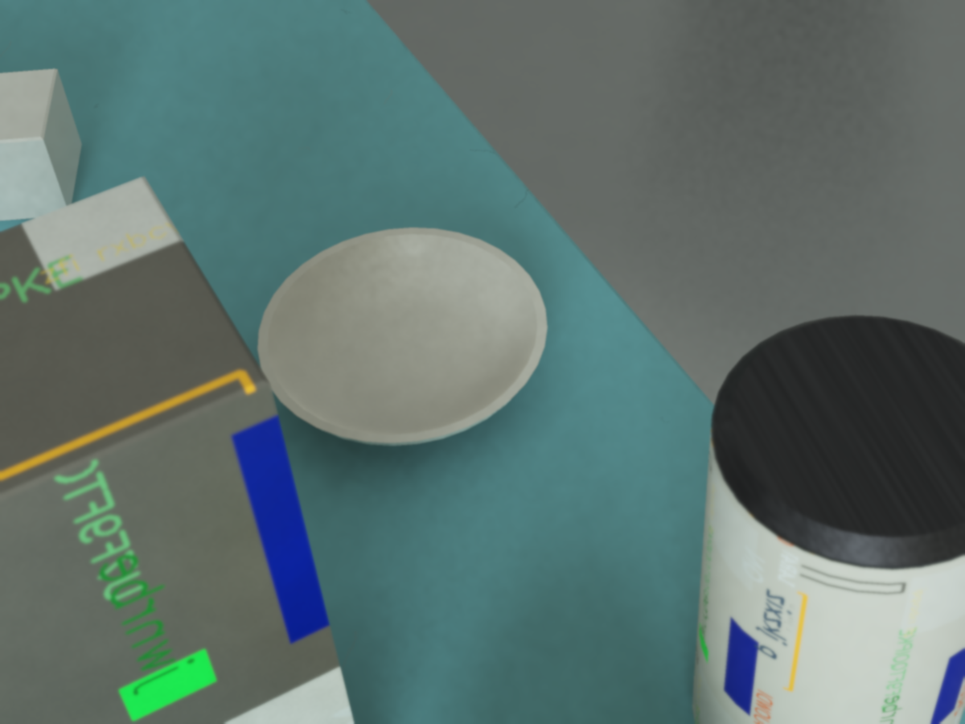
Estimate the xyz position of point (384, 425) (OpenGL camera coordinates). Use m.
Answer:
(-0.029, -0.019, -0.493)

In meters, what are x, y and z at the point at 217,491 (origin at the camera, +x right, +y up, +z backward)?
(-0.049, -0.024, -0.301)

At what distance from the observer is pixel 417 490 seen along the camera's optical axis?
18.97 inches

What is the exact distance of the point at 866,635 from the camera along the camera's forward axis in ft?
1.09

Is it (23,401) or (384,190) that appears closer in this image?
(23,401)

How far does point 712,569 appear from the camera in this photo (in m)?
0.36

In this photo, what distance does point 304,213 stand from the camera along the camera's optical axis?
563 millimetres

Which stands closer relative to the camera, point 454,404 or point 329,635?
point 329,635

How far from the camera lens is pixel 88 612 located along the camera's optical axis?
30.6cm

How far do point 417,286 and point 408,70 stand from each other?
0.12 metres

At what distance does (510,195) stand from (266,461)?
0.903 feet

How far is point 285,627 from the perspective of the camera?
0.34m

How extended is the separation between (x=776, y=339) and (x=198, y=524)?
5.09 inches

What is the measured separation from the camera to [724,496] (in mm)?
335

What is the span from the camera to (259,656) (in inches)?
13.52

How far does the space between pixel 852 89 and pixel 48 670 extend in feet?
5.16

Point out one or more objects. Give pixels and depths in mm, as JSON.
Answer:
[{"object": "bowl", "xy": [402, 335], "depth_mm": 517}]

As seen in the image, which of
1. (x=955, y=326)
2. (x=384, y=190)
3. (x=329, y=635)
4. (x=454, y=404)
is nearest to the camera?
(x=329, y=635)
